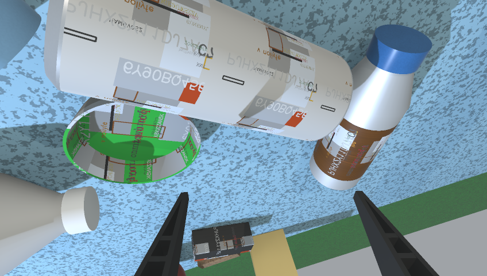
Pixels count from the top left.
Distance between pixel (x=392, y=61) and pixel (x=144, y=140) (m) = 0.162
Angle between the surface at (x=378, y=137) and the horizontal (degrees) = 4
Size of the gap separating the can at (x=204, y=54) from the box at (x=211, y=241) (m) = 0.203
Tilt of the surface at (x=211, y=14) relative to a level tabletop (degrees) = 74
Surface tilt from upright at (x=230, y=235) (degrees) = 0
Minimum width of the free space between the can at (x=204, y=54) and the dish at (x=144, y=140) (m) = 0.012
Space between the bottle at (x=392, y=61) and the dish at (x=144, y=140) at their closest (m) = 0.093
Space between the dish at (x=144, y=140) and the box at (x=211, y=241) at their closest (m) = 0.147
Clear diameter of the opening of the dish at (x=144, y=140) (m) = 0.077
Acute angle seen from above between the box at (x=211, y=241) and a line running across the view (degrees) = 10
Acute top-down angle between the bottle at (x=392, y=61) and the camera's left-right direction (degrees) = 87
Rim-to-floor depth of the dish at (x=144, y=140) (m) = 0.017
